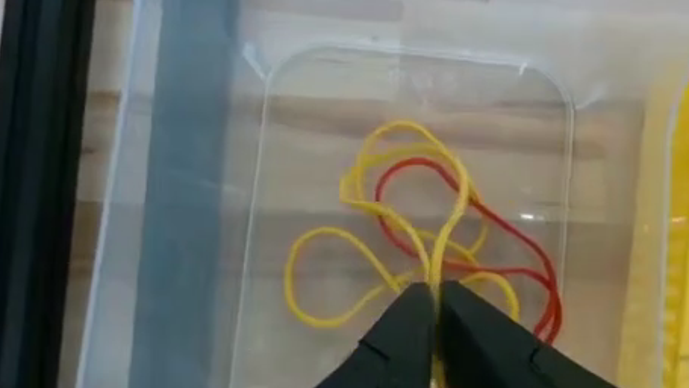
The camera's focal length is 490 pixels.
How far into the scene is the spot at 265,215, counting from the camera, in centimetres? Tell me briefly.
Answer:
It's about 19 cm away.
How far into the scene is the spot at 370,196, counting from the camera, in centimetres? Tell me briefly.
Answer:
It's about 19 cm away.
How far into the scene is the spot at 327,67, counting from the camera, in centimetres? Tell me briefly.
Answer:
It's about 19 cm away.
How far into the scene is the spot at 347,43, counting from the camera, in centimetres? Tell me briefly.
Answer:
It's about 19 cm away.
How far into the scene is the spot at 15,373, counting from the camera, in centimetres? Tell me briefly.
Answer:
It's about 17 cm away.
